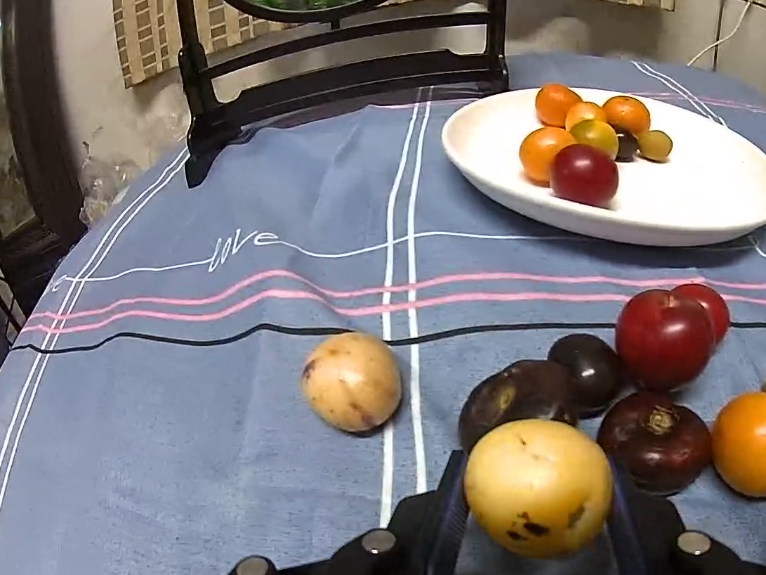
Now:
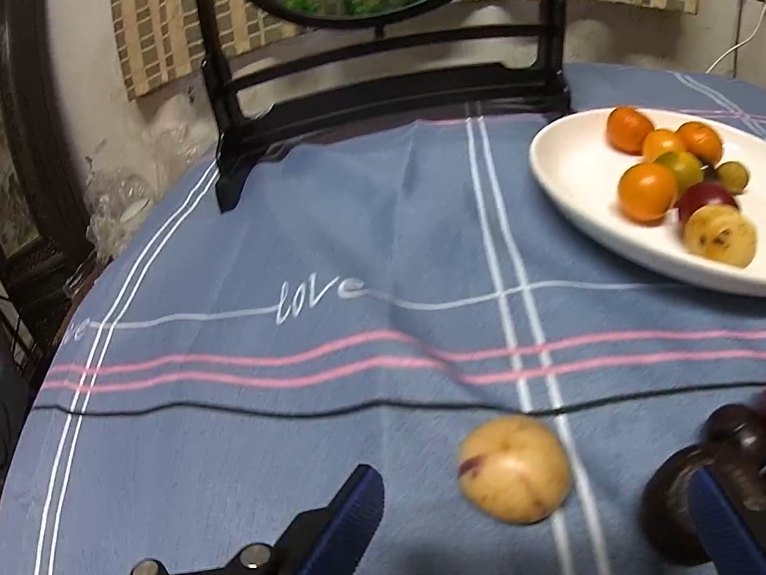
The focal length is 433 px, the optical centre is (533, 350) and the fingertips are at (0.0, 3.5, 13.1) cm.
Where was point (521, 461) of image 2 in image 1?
[343, 365]
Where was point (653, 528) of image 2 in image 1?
[465, 445]
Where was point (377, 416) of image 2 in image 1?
[258, 338]
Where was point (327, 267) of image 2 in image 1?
[252, 224]
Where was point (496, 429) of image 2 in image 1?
[334, 340]
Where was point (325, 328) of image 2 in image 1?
[239, 272]
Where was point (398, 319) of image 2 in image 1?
[296, 263]
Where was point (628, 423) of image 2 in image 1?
[474, 353]
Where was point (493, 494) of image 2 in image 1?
[319, 394]
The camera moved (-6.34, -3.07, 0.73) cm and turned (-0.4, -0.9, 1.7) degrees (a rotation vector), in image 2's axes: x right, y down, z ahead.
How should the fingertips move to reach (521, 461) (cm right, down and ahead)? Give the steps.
Match in image 1: (343, 365)
Lens distortion: too large to triangulate
Estimated depth ~ 14.1 cm
Right of the camera = (x - centre x) * depth / focal length = (521 - 533) * 14.1 / 433 = -0.4 cm
Down from the camera = (y - centre y) * depth / focal length = (461 - 350) * 14.1 / 433 = 3.6 cm
Offset = (right, down, depth) - fingertips = (-0.4, 3.6, 14.1) - (0.0, 3.5, 13.1) = (-0.4, 0.1, 1.0) cm
Between the fingers? maybe
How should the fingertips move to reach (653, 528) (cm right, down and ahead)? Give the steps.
Match in image 1: (465, 445)
Lens distortion: too large to triangulate
Estimated depth ~ 13.9 cm
Right of the camera ~ 4.2 cm
Down from the camera ~ 6.3 cm
Offset = (right, down, depth) - fingertips = (4.2, 6.3, 13.9) - (0.0, 3.5, 13.1) = (4.2, 2.8, 0.8) cm
Between the fingers? no
